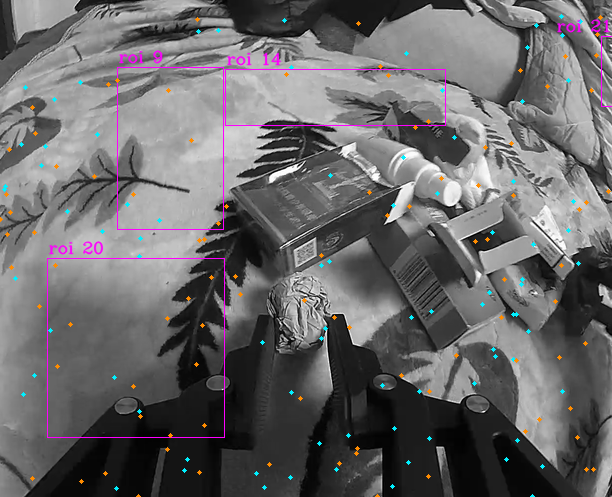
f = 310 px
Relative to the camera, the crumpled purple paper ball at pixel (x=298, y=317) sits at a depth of 115 millimetres.
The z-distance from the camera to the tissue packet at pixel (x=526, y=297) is 160 millimetres.
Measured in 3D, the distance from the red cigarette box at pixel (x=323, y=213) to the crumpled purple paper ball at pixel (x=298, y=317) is 52 millimetres.
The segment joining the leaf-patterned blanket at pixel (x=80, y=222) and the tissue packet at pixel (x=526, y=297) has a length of 273 millimetres.
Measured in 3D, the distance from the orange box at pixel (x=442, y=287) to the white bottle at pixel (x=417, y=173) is 66 millimetres.
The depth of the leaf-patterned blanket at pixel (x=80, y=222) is 133 millimetres.
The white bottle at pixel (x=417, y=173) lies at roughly 163 millimetres from the camera.
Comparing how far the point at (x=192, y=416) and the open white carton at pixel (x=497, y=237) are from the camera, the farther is the open white carton at pixel (x=497, y=237).
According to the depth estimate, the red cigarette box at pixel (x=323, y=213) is 142 millimetres from the camera.
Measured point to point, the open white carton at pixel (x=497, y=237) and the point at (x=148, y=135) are 212 millimetres apart.
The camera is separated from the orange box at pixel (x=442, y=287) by 140 millimetres.
